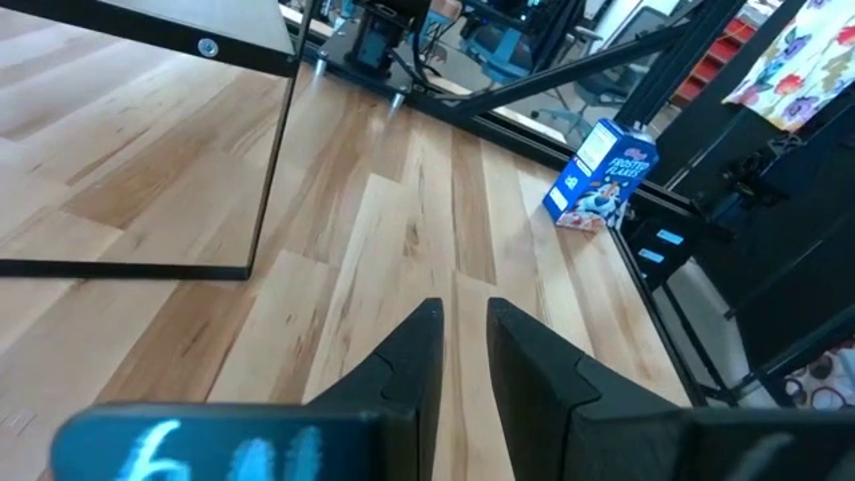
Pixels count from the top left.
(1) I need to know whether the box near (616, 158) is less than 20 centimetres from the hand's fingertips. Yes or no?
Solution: no
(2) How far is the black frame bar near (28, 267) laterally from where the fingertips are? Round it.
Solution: 22 centimetres to the left
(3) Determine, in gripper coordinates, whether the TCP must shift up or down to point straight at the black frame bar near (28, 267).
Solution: down
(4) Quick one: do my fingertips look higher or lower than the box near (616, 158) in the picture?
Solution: lower
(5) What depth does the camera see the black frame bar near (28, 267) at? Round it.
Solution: ~22 centimetres
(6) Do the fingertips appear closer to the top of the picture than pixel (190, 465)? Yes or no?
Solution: yes
